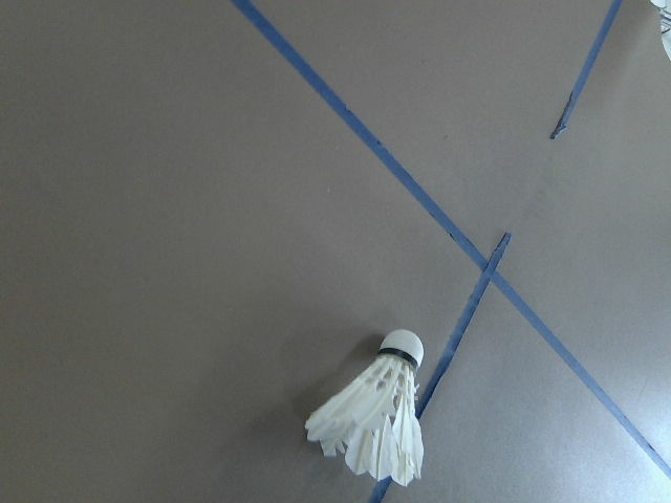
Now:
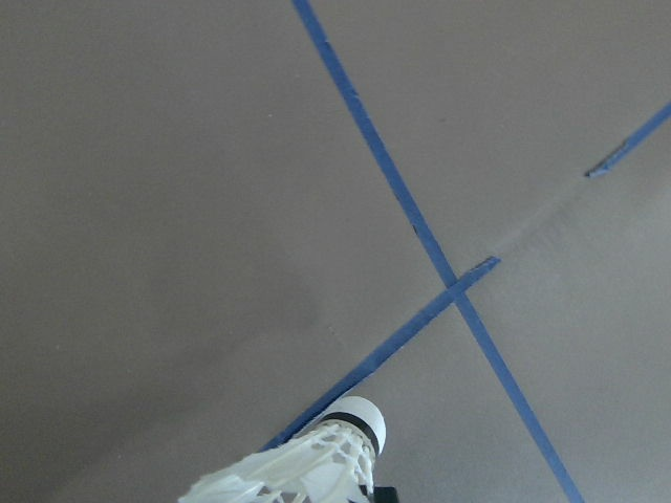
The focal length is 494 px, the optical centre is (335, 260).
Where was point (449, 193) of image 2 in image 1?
[465, 195]
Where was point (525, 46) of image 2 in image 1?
[487, 45]
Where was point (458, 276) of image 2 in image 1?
[488, 258]
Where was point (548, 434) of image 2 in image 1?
[571, 349]
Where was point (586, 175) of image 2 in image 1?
[552, 138]
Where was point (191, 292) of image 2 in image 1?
[321, 353]
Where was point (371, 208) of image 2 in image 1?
[418, 231]
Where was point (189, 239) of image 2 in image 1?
[307, 313]
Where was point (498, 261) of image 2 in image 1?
[511, 235]
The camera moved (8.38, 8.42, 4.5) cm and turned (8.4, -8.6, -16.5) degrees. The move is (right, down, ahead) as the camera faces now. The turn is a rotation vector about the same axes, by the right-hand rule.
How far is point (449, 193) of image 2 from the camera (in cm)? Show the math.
Match in image 1: (465, 195)
Lens distortion: small
Corrected for the turn = (465, 195) rotated by (-8.4, 8.6, 16.5) degrees = (550, 318)
Disparity in y = 318 − 193 = 125 px
Pixels from centre = 318 − 260 = 58 px
Depth = (focal length × move down − pixels from centre × move ahead) / disparity = (494 × 8.42 − 58 × 4.5) / 125 = (4159.48 − 261) / 125 = 3898.48 / 125 = 31.2 cm
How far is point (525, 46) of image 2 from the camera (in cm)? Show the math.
Match in image 1: (487, 45)
Lens distortion: small
Corrected for the turn = (487, 45) rotated by (-8.4, 8.6, 16.5) degrees = (610, 177)
Disparity in y = 177 − 46 = 131 px
Pixels from centre = 177 − 260 = -83 px
Depth = (focal length × move down − pixels from centre × move ahead) / disparity = (494 × 8.42 − (-83) × 4.5) / 131 = (4159.48 − (-373.5)) / 131 = 4532.98 / 131 = 34.6 cm
